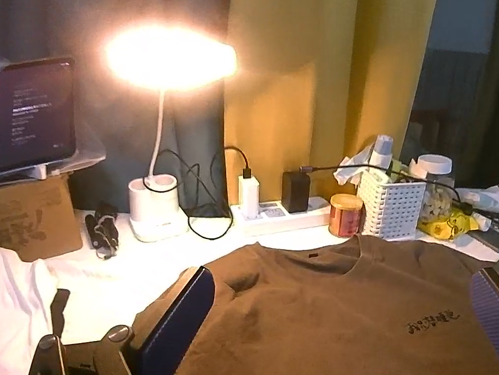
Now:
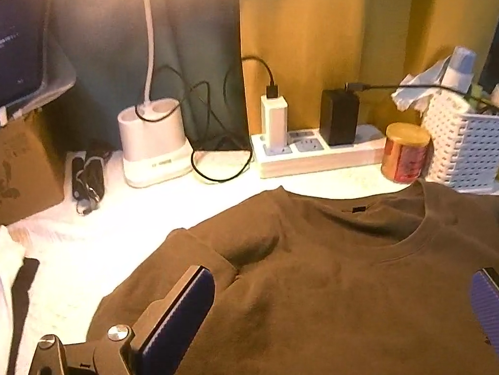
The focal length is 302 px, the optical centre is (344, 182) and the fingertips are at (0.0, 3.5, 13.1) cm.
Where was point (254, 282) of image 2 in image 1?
[246, 300]
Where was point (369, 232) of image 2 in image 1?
[322, 270]
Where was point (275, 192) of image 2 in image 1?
[254, 246]
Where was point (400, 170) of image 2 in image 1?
[342, 228]
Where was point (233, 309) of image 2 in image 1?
[231, 318]
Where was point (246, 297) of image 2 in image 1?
[241, 309]
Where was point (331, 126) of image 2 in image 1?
[290, 199]
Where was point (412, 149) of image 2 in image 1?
[350, 212]
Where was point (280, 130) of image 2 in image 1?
[253, 201]
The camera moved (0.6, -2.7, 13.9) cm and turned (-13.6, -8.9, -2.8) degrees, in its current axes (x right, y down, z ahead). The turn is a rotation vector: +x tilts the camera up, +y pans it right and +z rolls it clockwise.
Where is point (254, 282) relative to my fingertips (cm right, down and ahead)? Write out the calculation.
In image 1: (246, 300)
Lens distortion: too large to triangulate
Estimated depth ≈ 22.4 cm
Right of the camera ≈ -7.2 cm
Down from the camera ≈ 7.9 cm
Offset = (right, down, depth) − fingertips = (-7.2, 7.9, 22.4) − (0.0, 3.5, 13.1) = (-7.2, 4.4, 9.3) cm
Between the fingers? no
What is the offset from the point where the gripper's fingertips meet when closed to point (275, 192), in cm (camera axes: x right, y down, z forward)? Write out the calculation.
In image 1: (254, 246)
Lens distortion: too large to triangulate
Estimated depth ≈ 31.9 cm
Right of the camera = (x − centre x) × depth ÷ focal length = (275 − 344) × 31.9 ÷ 302 = -7.3 cm
Down from the camera = (y − centre y) × depth ÷ focal length = (192 − 182) × 31.9 ÷ 302 = 1.1 cm
Offset = (right, down, depth) − fingertips = (-7.3, 1.1, 31.9) − (0.0, 3.5, 13.1) = (-7.3, -2.4, 18.8) cm
Between the fingers? no
